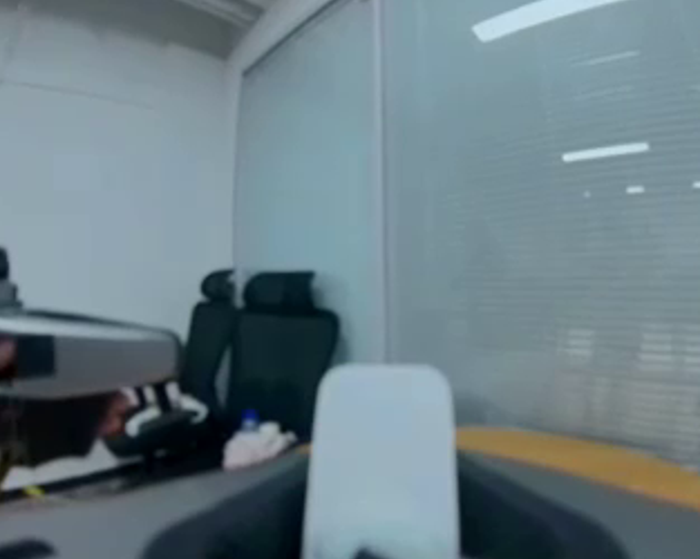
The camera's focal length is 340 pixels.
Prompt: What's the distance from my viewpoint to the point at 269,155? (Unit: cm)
Response: approx. 158.9 cm

Prompt: Answer this for the image: the point at 560,314 closer to the camera than the point at 175,19? Write 1 for yes and 0 for no.
Response: 1

Prompt: Between the point at 533,441 and the point at 560,314, how far is it? (Unit: cm)
Response: approx. 30.9 cm

Prompt: From where this photo was taken, how far away is the point at 419,280? (Unit: cm)
Response: approx. 98.7 cm

Prompt: Quick one: depth of the point at 553,256? (Unit: cm)
Response: approx. 70.6 cm

